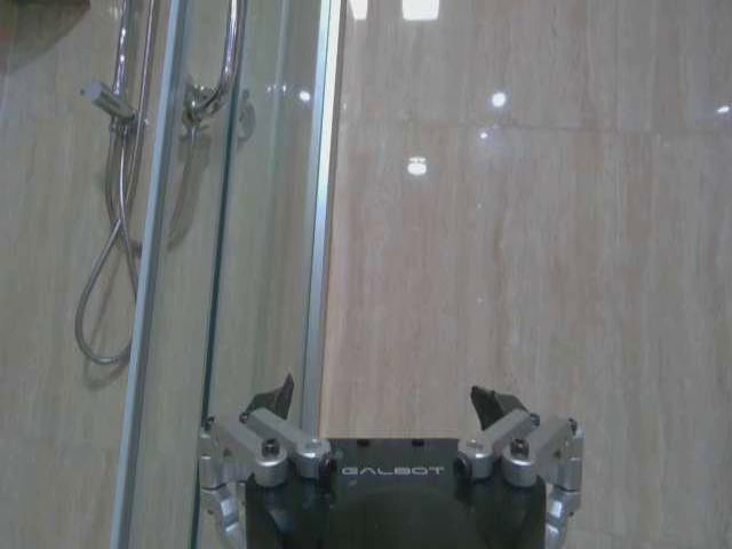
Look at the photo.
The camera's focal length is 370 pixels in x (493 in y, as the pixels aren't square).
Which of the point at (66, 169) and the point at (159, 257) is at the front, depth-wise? The point at (159, 257) is in front.
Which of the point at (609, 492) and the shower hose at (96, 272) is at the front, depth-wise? The point at (609, 492) is in front.
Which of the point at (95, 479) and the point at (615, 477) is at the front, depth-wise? The point at (615, 477) is in front.
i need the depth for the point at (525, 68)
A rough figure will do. Its depth is about 763 millimetres.
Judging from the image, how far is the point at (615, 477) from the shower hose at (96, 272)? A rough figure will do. My estimate is 1042 millimetres.
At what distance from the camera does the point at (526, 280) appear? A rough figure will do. Depth: 712 millimetres.
